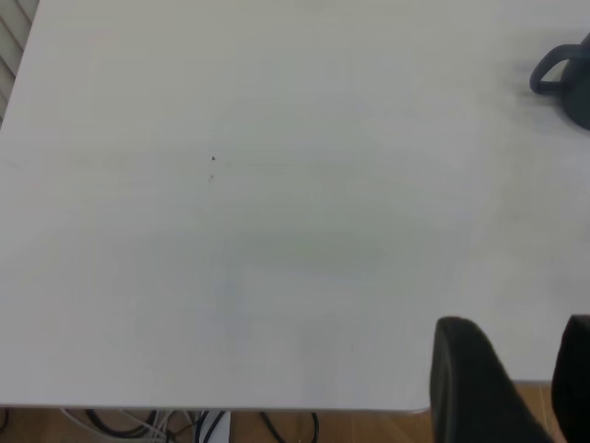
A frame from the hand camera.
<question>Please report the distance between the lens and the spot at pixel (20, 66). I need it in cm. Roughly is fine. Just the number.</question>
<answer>62</answer>
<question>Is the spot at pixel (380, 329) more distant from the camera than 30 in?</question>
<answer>no</answer>
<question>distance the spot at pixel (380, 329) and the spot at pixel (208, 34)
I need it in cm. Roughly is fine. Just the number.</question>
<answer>38</answer>
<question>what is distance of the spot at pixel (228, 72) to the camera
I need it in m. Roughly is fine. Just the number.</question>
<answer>0.61</answer>
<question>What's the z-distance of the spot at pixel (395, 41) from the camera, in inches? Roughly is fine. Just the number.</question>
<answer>24</answer>
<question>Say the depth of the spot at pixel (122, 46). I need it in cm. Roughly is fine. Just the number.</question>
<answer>63</answer>
